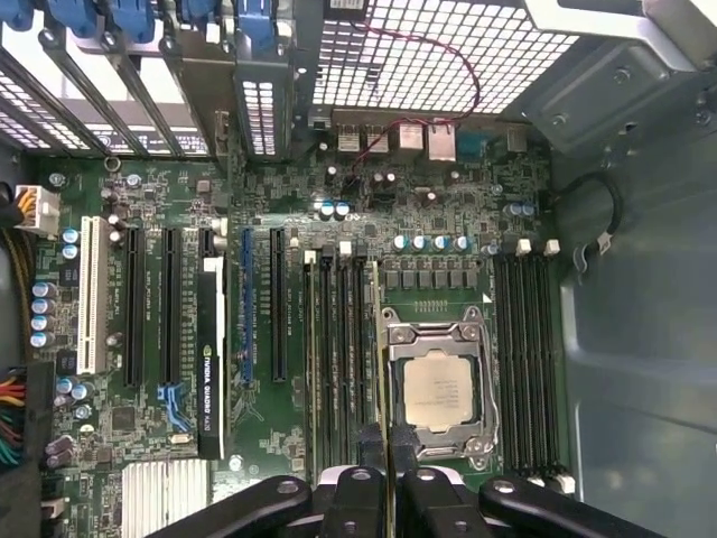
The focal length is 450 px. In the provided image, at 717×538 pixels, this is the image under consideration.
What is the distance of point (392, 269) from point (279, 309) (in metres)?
0.074

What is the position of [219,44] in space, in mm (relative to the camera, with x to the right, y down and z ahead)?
(-51, -87, 165)

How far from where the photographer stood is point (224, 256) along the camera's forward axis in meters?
0.203

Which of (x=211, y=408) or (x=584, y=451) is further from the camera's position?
(x=584, y=451)

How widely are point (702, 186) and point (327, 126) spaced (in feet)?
0.619

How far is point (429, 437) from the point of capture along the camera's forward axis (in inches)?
10.56

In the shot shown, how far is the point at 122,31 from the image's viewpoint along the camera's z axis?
157 mm

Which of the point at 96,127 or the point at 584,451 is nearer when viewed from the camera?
the point at 96,127

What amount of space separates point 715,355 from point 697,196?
7.2cm

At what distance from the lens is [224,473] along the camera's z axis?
0.833 ft

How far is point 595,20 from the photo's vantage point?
164mm

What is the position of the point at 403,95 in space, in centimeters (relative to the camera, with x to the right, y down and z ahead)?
(2.5, -9.6, 23.6)

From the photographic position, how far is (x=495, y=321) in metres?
0.290

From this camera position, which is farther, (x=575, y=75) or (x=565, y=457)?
(x=565, y=457)

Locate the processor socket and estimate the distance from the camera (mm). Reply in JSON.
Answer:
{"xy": [439, 389], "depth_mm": 271}

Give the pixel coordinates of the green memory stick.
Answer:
(387, 369)

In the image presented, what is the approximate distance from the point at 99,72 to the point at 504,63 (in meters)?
0.176

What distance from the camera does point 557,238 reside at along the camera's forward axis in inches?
11.86

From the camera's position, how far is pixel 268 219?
0.894ft
